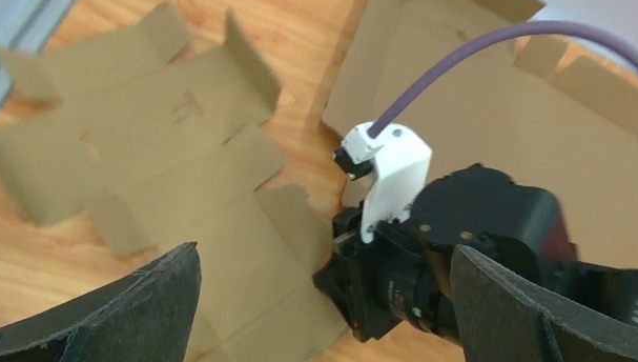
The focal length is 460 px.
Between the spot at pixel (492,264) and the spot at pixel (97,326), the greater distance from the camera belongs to the spot at pixel (492,264).
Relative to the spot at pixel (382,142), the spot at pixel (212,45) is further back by 8.1 in.
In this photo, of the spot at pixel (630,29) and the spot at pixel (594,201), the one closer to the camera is the spot at pixel (594,201).
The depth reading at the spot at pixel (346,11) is 23.0 in.
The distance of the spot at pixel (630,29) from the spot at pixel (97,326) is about 34.7 in.
